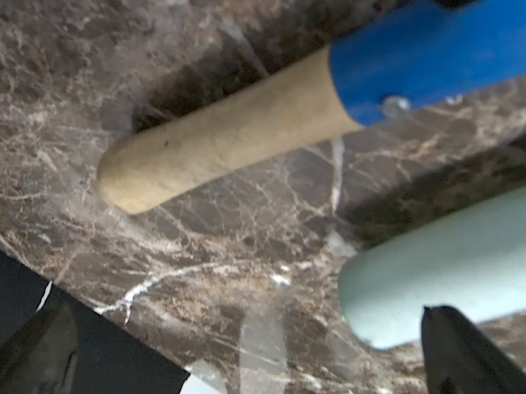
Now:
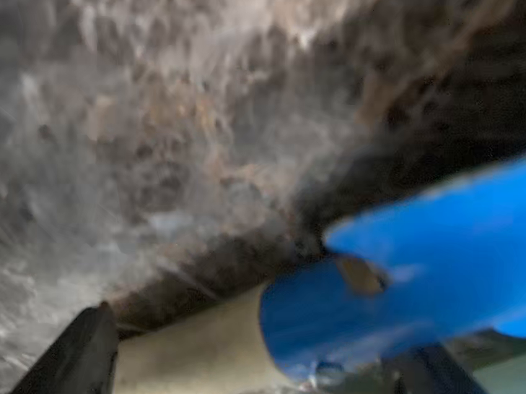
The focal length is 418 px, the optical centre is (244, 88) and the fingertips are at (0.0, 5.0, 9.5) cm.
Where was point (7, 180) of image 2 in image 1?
out of view
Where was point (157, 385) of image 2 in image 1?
[203, 141]
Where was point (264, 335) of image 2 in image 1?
[333, 74]
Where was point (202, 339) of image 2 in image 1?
[260, 92]
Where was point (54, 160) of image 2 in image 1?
out of view
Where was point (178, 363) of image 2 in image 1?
[229, 118]
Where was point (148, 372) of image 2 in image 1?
[195, 131]
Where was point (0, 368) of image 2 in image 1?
[28, 167]
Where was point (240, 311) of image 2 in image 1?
[306, 61]
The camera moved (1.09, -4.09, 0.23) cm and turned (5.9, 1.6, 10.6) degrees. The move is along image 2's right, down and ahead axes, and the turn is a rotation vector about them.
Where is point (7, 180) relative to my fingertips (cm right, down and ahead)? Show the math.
In image 1: out of view, so can't triangulate
Depth ~ 8.8 cm
Right of the camera = (x - centre x) * depth / focal length = (7 - 244) * 8.8 / 418 = -5.0 cm
Down from the camera = (y - centre y) * depth / focal length = (180 - 88) * 8.8 / 418 = 1.9 cm
From the fingertips = (right, down, depth) - fingertips = (-5.0, 1.9, 8.8) - (0.0, 5.0, 9.5) = (-5.0, -3.1, -0.7) cm
Between the fingers? no
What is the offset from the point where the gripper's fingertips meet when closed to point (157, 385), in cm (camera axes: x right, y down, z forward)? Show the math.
In image 1: (203, 141)
Lens distortion: small
With the camera's turn undone = (203, 141) rotated by (-5.9, -1.6, -10.6) degrees = (205, 193)
Disparity in y = 193 - 385 = -192 px
Pixels from centre = 193 - 88 = 105 px
Depth = (focal length * move down - pixels from centre * move ahead) / disparity = (418 * (-4.09) - 105 * 0.23) / (-192) = (-1709.62 - 24.15) / (-192) = -1733.77 / (-192) = 9.0 cm
Right of the camera ~ -1.9 cm
Down from the camera ~ 6.0 cm
From the fingertips = (right, down, depth) - fingertips = (-1.9, 6.0, 9.0) - (0.0, 5.0, 9.5) = (-1.9, 1.0, -0.5) cm
Between the fingers? yes
